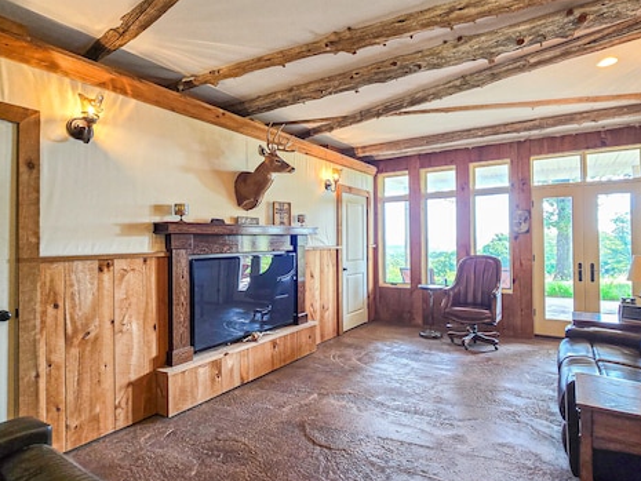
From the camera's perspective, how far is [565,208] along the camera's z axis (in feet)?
16.0

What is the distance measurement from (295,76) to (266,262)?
6.30 ft

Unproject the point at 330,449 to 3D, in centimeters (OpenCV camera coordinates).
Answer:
(8, 136, 255)

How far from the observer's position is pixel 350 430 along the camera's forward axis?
2.79 m

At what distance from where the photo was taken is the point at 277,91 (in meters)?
3.64

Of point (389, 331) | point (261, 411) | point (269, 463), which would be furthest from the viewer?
point (389, 331)

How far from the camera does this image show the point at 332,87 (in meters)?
3.31

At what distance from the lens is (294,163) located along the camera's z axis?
4770 mm

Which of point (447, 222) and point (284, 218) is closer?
point (284, 218)

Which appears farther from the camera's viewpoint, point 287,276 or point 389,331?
point 389,331

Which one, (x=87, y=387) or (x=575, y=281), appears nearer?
(x=87, y=387)

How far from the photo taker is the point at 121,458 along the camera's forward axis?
8.57ft

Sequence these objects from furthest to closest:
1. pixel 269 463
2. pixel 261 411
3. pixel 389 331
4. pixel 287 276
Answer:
1. pixel 389 331
2. pixel 287 276
3. pixel 261 411
4. pixel 269 463

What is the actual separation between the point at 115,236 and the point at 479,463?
292 cm

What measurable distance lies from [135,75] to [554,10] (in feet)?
10.2

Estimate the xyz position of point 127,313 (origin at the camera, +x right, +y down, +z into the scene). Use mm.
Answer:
(-1441, 549, 3063)

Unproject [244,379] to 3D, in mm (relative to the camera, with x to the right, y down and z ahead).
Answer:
(-702, 1324, 3778)

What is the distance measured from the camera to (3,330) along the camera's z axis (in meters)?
2.49

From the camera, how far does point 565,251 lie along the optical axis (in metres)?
4.89

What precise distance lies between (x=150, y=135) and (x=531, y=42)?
2926 mm

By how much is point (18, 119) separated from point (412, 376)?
3.70 m

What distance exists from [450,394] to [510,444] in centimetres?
83

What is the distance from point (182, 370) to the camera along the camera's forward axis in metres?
3.24
